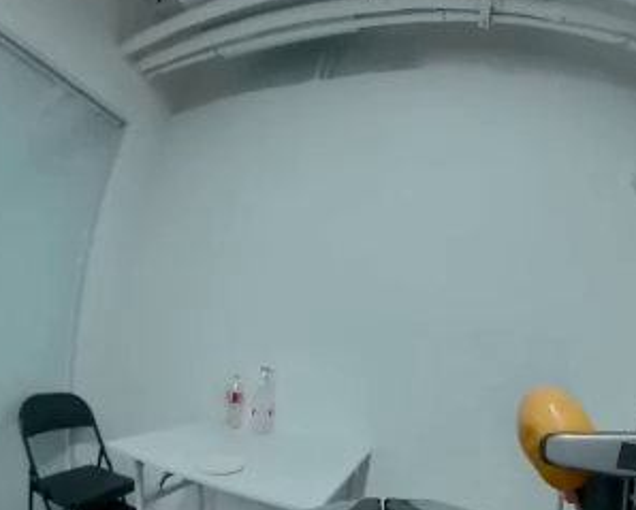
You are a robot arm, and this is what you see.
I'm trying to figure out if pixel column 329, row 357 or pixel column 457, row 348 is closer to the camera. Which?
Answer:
pixel column 457, row 348
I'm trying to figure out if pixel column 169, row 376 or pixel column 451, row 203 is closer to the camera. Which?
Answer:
pixel column 451, row 203
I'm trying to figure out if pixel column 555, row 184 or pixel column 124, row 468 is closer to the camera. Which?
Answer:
pixel column 555, row 184
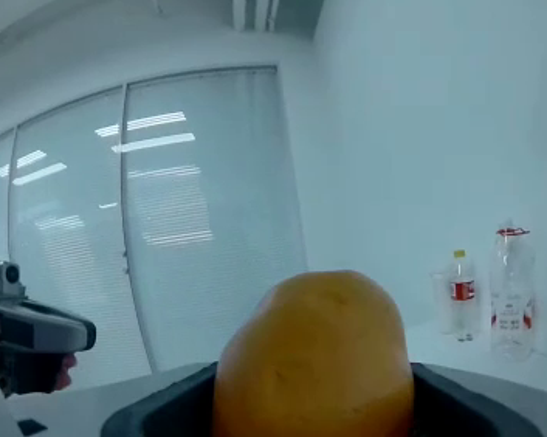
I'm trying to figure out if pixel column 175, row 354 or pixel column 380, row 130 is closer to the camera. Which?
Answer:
pixel column 380, row 130
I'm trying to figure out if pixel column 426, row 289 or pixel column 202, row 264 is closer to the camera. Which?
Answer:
pixel column 426, row 289
